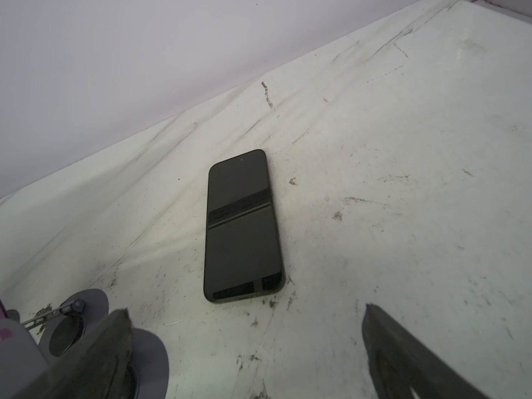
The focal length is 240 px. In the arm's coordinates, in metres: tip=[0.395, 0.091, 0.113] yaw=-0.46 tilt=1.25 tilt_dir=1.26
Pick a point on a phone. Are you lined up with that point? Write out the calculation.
Phone: pixel (243, 263)
Going straight down, the gripper lands at: (299, 360)
Offset right in the image ≈ -0.035 m
Offset up in the image ≈ 0.066 m
Image right, in the arm's axes = (cos(yaw), sin(yaw)) = (cos(-0.46), sin(-0.46)) = (0.896, -0.444)
Image up, in the arm's axes = (-sin(yaw), cos(yaw)) = (0.444, 0.896)
Move = offset right × image right + offset up × image up = -0.035 × (0.896, -0.444) + 0.066 × (0.444, 0.896) = (-0.002, 0.075) m
Target = tip + move = (0.395, 0.091) + (-0.002, 0.075) = (0.393, 0.166) m
Length of the move = √((-0.002)² + 0.075²) = 0.075 m
Lined up (within 0.02 m)? 0.075 ≥ 0.02, so no
